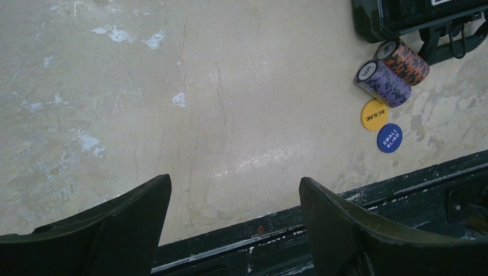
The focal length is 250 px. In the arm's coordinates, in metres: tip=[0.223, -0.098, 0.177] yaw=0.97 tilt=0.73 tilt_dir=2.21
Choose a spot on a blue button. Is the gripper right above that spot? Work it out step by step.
Blue button: at (390, 135)
Going straight down, the gripper lands at: (202, 138)
Gap right in the image ≈ 0.294 m
Gap up in the image ≈ -0.005 m
Image right, in the arm's axes = (cos(yaw), sin(yaw)) = (cos(0.97), sin(0.97)) = (0.565, 0.825)
Image up, in the arm's axes = (-sin(yaw), cos(yaw)) = (-0.825, 0.565)
Move = gap right · image right + gap up · image up = 0.294 · (0.565, 0.825) + (-0.005) · (-0.825, 0.565) = (0.170, 0.240) m
Target = tip + move = (0.223, -0.098) + (0.170, 0.240) = (0.393, 0.142) m
Length of the move = √(0.170² + 0.240²) = 0.294 m
Lined up (within 0.02 m)? 0.294 ≥ 0.02, so no
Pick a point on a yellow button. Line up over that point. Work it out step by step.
Yellow button: at (375, 109)
Going straight down, the gripper lands at: (202, 138)
Gap right in the image ≈ 0.259 m
Gap up in the image ≈ 0.036 m
Image right, in the arm's axes = (cos(yaw), sin(yaw)) = (cos(0.97), sin(0.97)) = (0.565, 0.825)
Image up, in the arm's axes = (-sin(yaw), cos(yaw)) = (-0.825, 0.565)
Move = gap right · image right + gap up · image up = 0.259 · (0.565, 0.825) + 0.036 · (-0.825, 0.565) = (0.117, 0.234) m
Target = tip + move = (0.223, -0.098) + (0.117, 0.234) = (0.340, 0.136) m
Length of the move = √(0.117² + 0.234²) = 0.262 m
Lined up to begin with (within 0.02 m)? 0.262 ≥ 0.02, so no
